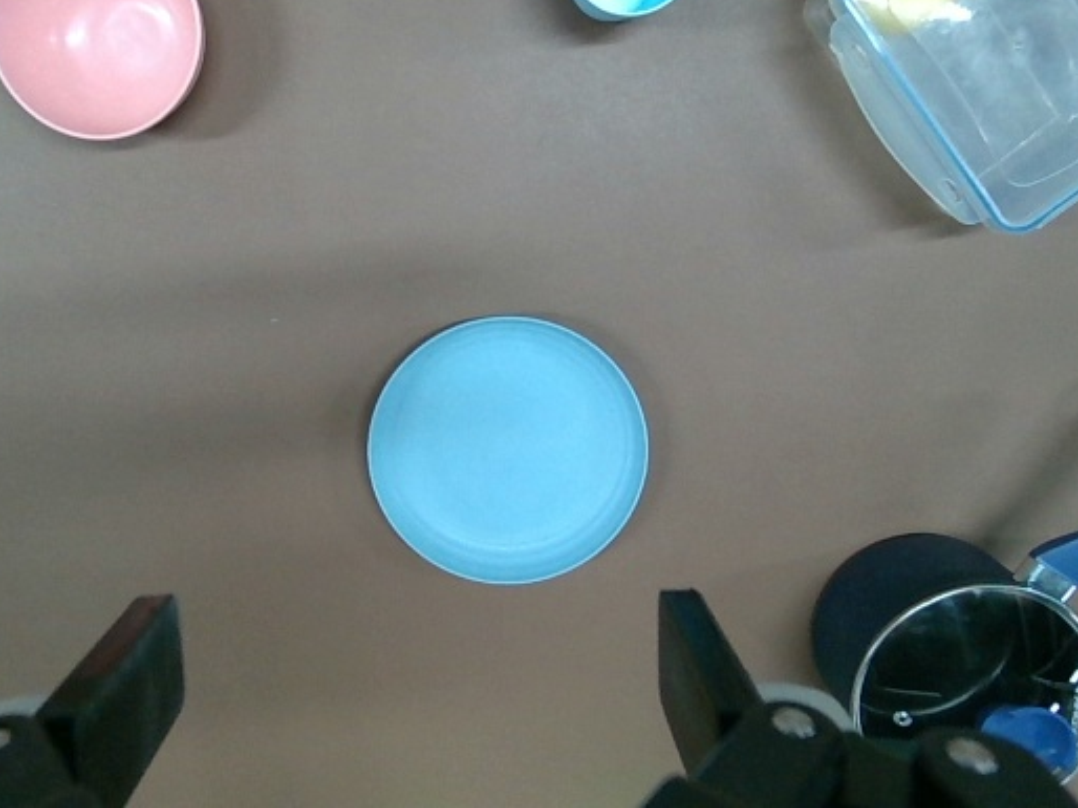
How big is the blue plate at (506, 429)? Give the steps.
Real size ≈ 20.0 cm
Edge pixels: (370, 450), (647, 450)
Size in pixels = 647 − 370 = 277 px
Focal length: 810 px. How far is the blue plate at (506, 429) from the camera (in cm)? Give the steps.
Distance from the camera = focal length × real size / size in pixels = 810 × 20.0 / 277 = 58.5 cm
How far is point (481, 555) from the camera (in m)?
0.60
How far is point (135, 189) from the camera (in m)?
0.57
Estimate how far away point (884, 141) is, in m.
0.53
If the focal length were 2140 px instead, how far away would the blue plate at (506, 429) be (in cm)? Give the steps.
Distance from the camera = focal length × real size / size in pixels = 2140 × 20.0 / 277 = 154.5 cm
